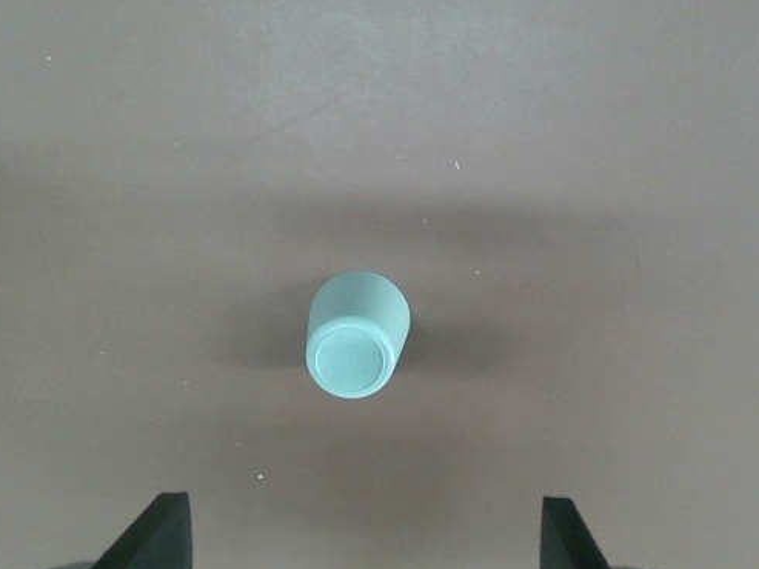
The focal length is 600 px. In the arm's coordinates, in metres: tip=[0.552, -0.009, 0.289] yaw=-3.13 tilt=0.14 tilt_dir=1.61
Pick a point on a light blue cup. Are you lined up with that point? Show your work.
Light blue cup: at (357, 316)
Going straight down, the gripper lands at: (391, 274)
Gap right in the picture: about -0.020 m
Gap up in the picture: about -0.011 m
Picture right, in the arm's axes = (cos(yaw), sin(yaw)) = (cos(-3.13), sin(-3.13)) = (-1.000, -0.012)
Picture up, in the arm's axes = (-sin(yaw), cos(yaw)) = (0.012, -1.000)
Move = gap right * picture right + gap up * picture up = -0.020 * (-1.000, -0.012) + (-0.011) * (0.012, -1.000) = (0.020, 0.011) m
Goal = tip + move = (0.552, -0.009) + (0.020, 0.011) = (0.572, 0.002) m
Distance to move = sqrt(0.020^2 + 0.011^2) = 0.023 m
Lined up (within 0.02 m)? 0.023 >= 0.02, so no
